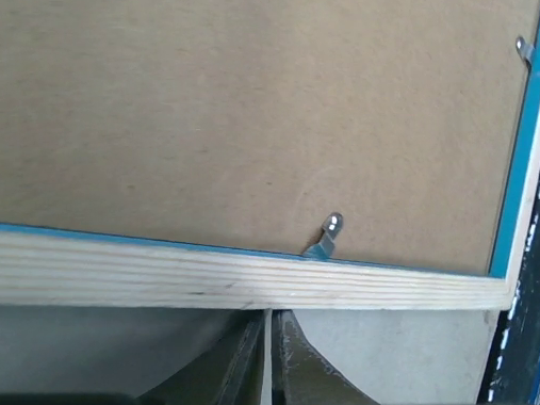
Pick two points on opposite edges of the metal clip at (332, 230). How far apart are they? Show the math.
Actual size: about 1.8 cm
Opposite edges: (314, 258), (342, 216)
Size in the image = sqrt((342 - 314)^2 + (258 - 216)^2) = 50 px
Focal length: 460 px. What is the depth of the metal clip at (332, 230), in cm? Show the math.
Distance from the camera = focal length * actual size / size in the image = 460 * 1.8 / 50 = 16.6 cm
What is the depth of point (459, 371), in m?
0.248
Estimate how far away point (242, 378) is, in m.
0.088
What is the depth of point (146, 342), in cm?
12.5
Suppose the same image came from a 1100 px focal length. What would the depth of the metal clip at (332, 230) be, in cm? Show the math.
Distance from the camera = focal length * actual size / size in the image = 1100 * 1.8 / 50 = 39.6 cm
